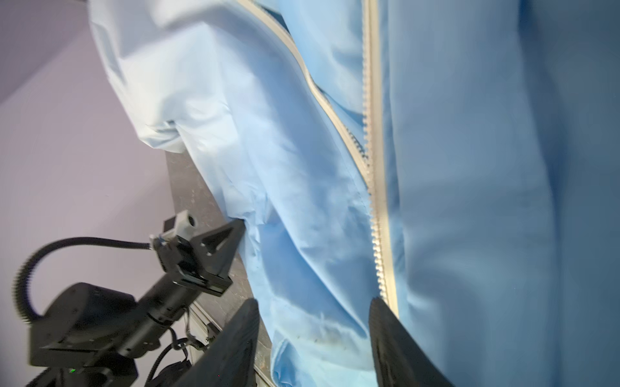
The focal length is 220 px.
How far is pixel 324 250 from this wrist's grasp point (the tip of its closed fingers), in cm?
4.5

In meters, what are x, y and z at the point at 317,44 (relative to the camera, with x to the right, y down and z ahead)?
(0.002, -0.070, 0.114)

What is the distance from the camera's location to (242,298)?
40.6cm

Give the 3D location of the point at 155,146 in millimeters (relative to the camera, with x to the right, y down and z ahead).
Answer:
(-261, -61, 358)

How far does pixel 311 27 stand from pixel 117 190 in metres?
0.677

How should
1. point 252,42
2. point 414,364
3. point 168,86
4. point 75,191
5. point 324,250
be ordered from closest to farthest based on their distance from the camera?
point 414,364, point 324,250, point 252,42, point 168,86, point 75,191

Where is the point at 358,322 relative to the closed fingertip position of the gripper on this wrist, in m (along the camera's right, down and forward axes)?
(0.026, 0.020, 0.026)

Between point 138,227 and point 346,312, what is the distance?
68.4 centimetres

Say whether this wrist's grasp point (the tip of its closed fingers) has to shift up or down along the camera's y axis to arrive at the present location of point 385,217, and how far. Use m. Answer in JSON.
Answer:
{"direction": "up", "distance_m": 0.036}

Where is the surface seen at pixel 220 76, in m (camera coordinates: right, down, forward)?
(-0.079, -0.088, 0.186)

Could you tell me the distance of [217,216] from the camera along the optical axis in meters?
0.422

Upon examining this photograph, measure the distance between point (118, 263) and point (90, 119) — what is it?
0.344 m

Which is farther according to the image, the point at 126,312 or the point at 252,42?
the point at 126,312

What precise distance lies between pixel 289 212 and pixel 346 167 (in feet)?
0.154

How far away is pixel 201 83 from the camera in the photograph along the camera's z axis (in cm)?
23.6

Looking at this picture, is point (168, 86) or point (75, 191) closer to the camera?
point (168, 86)

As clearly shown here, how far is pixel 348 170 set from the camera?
0.135m

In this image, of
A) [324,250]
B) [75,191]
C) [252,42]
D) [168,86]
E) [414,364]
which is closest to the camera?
[414,364]

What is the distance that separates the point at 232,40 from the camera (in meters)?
0.168

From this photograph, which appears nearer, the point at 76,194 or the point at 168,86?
the point at 168,86

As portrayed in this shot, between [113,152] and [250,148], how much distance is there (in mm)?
592

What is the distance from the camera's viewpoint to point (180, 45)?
0.200 metres

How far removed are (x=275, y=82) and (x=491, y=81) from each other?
12.6cm

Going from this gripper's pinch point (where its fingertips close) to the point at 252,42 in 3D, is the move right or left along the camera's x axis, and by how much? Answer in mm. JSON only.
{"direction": "left", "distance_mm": 46}

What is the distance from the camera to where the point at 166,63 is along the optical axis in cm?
22.1

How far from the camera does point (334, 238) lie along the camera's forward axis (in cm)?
13.7

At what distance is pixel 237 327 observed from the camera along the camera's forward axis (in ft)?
0.263
